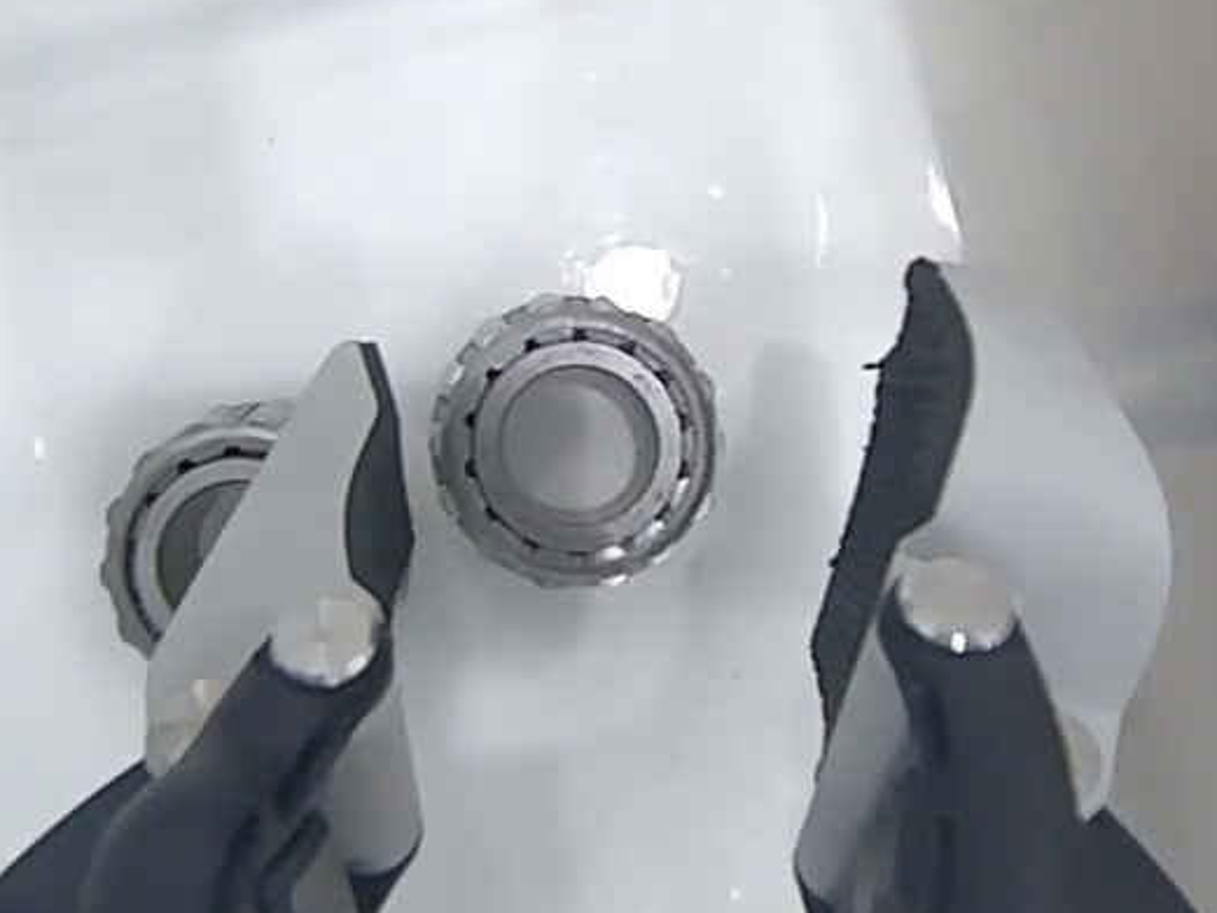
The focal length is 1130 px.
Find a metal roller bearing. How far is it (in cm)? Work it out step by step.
Location: (573, 440)
Opposite edges: (440, 383), (705, 500)
Apparent size = √((705 - 440)² + (500 - 383)²) = 290 px
Real size ≈ 3.6 cm
Depth = focal length · real size / apparent size = 1130 · 3.6 / 290 = 14.0 cm
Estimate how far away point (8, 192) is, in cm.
15.4
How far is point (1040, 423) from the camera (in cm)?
9.8
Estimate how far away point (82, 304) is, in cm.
15.4
